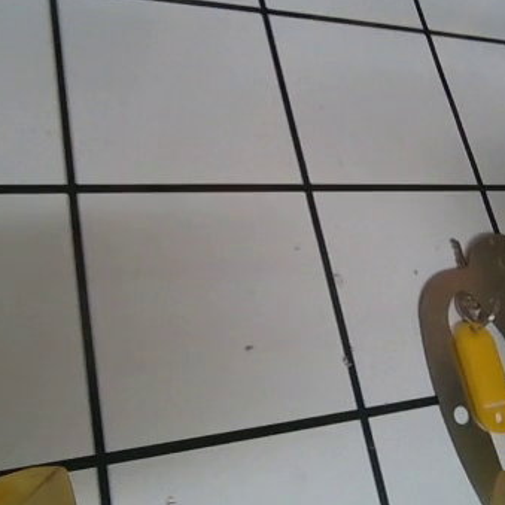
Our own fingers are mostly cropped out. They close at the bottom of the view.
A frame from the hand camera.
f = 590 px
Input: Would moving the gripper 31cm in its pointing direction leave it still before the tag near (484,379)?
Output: no
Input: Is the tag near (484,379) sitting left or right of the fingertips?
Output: right
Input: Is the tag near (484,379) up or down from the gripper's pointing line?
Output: down
